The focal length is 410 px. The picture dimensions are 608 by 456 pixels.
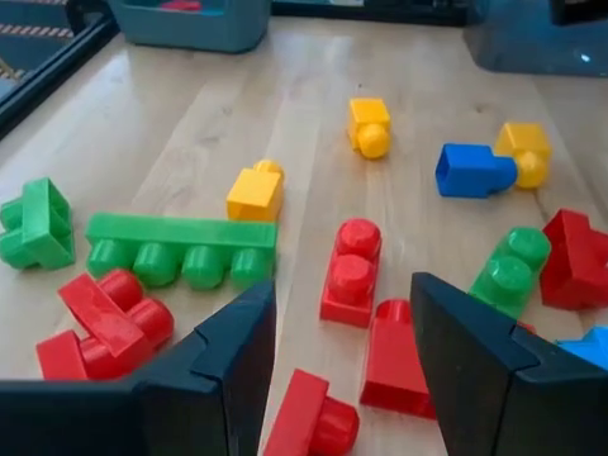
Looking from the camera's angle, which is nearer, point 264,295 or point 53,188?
point 264,295

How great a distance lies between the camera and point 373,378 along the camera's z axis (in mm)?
203

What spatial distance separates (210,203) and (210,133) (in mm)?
99

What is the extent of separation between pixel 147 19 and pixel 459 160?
40.9 cm

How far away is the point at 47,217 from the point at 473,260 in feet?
0.974

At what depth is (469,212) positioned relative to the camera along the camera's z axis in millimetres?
329

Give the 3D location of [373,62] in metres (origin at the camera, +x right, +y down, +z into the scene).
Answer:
(0.084, -0.202, 0.505)

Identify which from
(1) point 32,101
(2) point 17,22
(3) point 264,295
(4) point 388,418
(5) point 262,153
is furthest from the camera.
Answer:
(2) point 17,22

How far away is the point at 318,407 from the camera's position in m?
0.193

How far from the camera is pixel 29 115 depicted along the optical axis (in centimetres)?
41.4

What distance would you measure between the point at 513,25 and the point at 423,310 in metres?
0.478

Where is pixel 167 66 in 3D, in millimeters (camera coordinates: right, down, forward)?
(-164, -194, 491)

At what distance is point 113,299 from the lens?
0.783ft

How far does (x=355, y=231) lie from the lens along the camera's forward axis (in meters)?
0.262

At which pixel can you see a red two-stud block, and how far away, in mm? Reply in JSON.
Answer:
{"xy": [352, 270], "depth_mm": 240}

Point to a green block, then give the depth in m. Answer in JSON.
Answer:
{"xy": [37, 226], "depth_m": 0.267}

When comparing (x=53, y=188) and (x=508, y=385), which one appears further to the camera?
(x=53, y=188)

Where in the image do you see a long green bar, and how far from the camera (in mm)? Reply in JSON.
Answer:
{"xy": [183, 247], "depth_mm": 264}

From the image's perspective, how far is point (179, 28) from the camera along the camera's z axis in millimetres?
497

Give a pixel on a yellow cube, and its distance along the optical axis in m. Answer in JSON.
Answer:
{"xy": [255, 191], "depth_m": 0.296}

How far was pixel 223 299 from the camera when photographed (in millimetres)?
267
